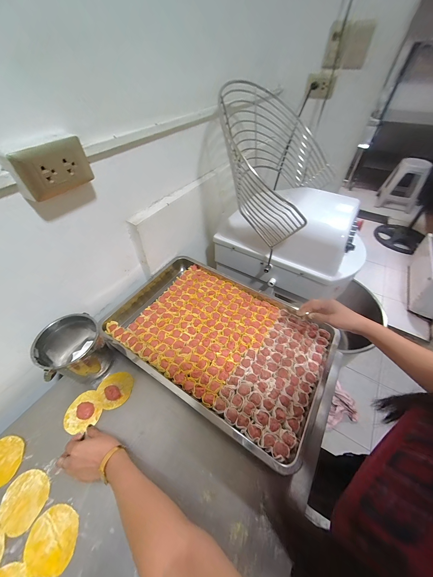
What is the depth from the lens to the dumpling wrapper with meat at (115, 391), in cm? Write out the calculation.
Edges: (97, 395), (134, 379)
Actual span parallel to the image plane ≈ 9.7 cm
Apparent span = √((134 − 97)² + (395 − 379)²) = 40 px
Focal length ≈ 210 px
Depth = focal length × actual span ÷ apparent span = 210 × 9.7 ÷ 40 = 50.9 cm
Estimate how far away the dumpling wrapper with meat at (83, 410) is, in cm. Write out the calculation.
Edges: (99, 395), (65, 431)
Actual span parallel to the image plane ≈ 11.1 cm
Apparent span = √((99 − 65)² + (431 − 395)²) = 50 px
Depth = focal length × actual span ÷ apparent span = 210 × 11.1 ÷ 50 = 46.6 cm
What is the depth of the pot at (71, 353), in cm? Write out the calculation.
Edges: (30, 352), (112, 352)
Actual span parallel to the image plane ≈ 20.5 cm
Apparent span = 112 − 30 = 82 px
Depth = focal length × actual span ÷ apparent span = 210 × 20.5 ÷ 82 = 52.5 cm
